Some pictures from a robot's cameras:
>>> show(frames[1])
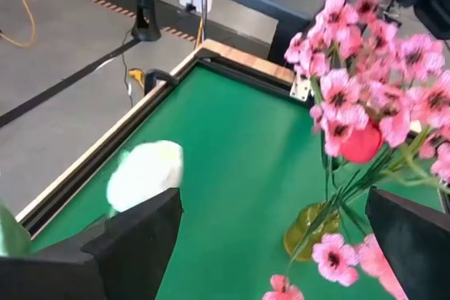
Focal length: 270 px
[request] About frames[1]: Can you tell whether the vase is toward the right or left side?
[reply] right
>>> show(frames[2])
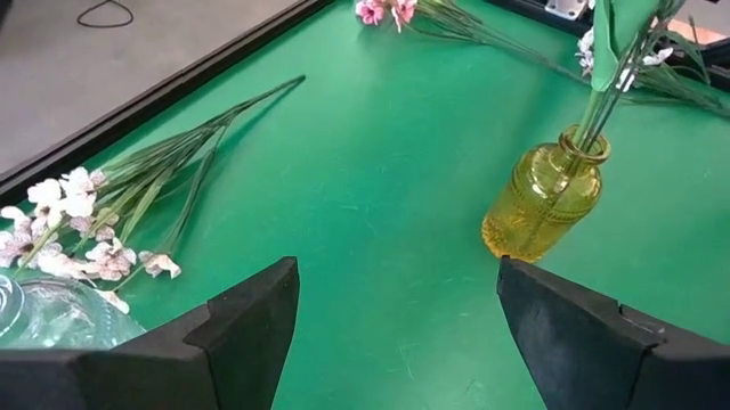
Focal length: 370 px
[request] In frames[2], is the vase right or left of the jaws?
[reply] right
